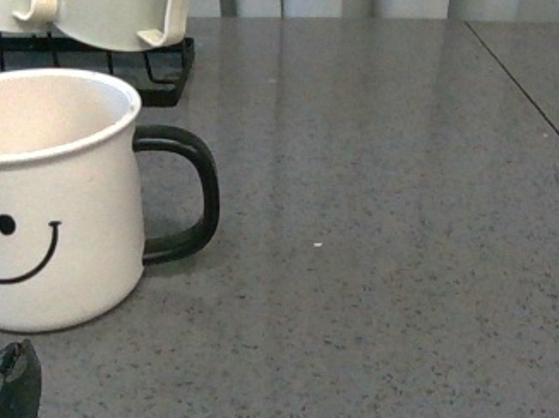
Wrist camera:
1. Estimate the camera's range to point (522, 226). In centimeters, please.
36.8
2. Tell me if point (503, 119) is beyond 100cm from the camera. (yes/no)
no
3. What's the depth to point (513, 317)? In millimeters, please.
303
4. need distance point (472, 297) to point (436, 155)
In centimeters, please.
14.6
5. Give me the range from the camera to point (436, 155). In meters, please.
0.439
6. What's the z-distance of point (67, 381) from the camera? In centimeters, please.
26.1
